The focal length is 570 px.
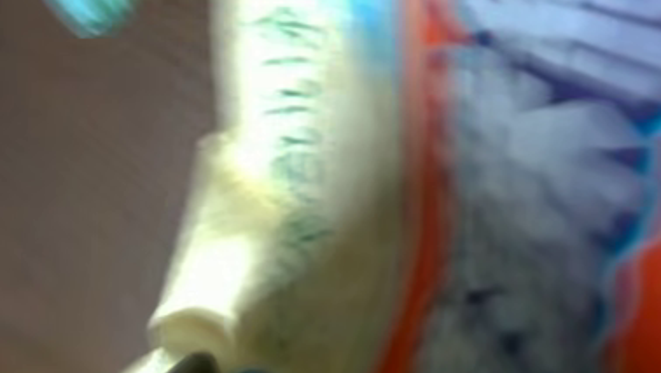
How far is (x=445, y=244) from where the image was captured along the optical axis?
113 millimetres

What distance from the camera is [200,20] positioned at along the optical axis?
0.122 meters

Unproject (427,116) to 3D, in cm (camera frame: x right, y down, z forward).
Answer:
(1.9, -1.4, 10.9)

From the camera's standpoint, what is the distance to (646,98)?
92 millimetres

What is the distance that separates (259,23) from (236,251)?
0.151ft

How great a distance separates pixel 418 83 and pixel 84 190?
0.093m

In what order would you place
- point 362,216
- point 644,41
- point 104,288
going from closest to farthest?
point 644,41 → point 362,216 → point 104,288

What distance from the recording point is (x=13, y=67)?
0.151 metres

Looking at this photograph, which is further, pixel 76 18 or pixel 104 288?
pixel 104 288

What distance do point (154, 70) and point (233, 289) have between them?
0.053m

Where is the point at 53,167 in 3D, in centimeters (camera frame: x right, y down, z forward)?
(-7.2, -0.5, 15.5)

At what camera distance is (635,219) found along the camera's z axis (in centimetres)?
9.9

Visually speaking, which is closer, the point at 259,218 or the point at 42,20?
the point at 259,218

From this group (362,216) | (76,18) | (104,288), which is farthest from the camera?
(104,288)

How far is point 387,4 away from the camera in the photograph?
0.343ft

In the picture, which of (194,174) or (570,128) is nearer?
(570,128)

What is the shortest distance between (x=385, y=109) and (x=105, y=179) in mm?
77

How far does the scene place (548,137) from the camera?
101mm

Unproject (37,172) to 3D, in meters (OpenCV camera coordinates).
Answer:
(-0.077, -0.004, 0.158)

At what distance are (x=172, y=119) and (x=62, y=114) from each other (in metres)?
0.034

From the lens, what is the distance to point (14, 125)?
15.7cm

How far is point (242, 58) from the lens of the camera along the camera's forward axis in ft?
0.384

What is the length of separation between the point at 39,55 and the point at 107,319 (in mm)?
72
